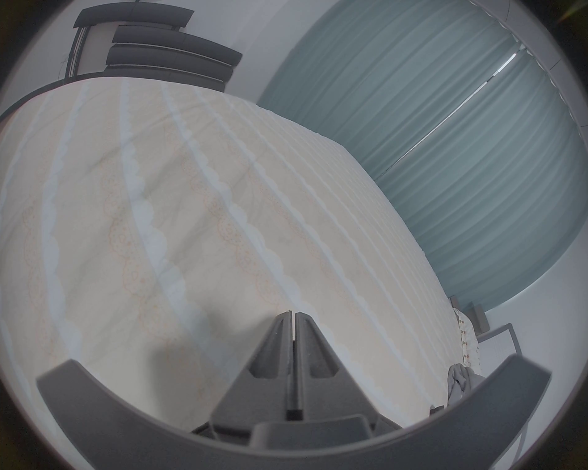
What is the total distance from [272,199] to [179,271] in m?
0.130

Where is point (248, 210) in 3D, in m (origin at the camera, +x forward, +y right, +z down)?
(0.158, -0.046, -0.025)

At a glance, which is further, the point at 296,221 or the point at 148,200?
the point at 296,221

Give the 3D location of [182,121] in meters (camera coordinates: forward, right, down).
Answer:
(0.168, -0.158, -0.160)

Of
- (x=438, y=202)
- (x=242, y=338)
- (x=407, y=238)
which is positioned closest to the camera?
(x=242, y=338)

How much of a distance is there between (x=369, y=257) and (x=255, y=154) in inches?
10.18

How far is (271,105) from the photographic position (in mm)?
1494

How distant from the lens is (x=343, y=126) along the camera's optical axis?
1204 millimetres

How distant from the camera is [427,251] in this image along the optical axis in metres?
1.124

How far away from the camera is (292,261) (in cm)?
15.7

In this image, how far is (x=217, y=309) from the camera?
0.095 metres

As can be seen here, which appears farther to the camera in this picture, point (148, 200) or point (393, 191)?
point (393, 191)

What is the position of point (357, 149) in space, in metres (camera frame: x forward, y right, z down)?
(1.204, 0.538, -0.726)

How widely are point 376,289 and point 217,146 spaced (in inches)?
12.26

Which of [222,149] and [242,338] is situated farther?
[222,149]

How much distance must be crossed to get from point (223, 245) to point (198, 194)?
0.178 ft

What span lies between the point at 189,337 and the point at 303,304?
0.308 feet

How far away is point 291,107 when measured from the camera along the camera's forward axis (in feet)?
4.564

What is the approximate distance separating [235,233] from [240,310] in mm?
64

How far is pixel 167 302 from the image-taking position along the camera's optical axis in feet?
0.254

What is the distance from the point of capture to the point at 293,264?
156 millimetres

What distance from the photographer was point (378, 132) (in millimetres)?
1070

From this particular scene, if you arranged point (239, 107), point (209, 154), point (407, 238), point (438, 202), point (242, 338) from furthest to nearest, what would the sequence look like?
point (438, 202), point (407, 238), point (239, 107), point (209, 154), point (242, 338)
